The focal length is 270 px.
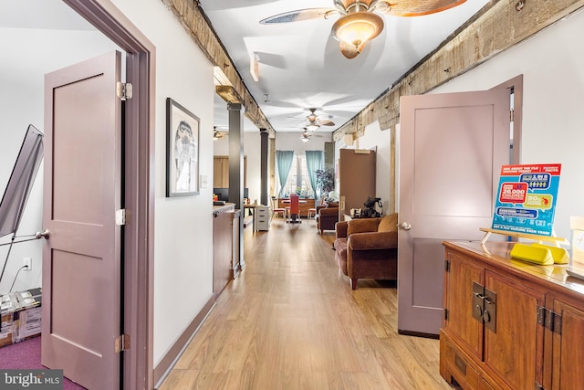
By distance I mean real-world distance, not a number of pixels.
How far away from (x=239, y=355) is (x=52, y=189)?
1.76 metres

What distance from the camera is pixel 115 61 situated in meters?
1.57

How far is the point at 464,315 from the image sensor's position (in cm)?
168

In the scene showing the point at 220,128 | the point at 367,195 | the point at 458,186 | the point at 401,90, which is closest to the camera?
the point at 458,186

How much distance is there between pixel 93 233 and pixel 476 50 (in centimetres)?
338

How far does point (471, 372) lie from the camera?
5.14 feet

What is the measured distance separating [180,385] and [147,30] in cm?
223

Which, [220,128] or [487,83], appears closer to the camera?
[487,83]

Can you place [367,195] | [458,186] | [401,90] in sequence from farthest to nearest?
[367,195]
[401,90]
[458,186]

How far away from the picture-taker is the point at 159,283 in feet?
5.93

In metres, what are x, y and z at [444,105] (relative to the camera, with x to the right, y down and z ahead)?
(1.29, -0.76, 2.31)

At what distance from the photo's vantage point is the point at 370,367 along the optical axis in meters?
1.95

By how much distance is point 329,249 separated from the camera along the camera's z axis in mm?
5391

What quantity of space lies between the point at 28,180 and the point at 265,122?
195 inches

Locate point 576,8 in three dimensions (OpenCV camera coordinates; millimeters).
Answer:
(1723, -1128, 1657)

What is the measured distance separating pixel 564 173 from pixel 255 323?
2624 millimetres

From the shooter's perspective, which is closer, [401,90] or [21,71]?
[21,71]

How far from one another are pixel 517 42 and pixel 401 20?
966 mm

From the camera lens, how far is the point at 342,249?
370 centimetres

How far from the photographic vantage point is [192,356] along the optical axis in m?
2.06

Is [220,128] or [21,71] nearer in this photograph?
[21,71]

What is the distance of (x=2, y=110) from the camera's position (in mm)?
2635

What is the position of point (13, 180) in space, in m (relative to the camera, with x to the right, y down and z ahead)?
(-2.19, -0.11, 2.15)
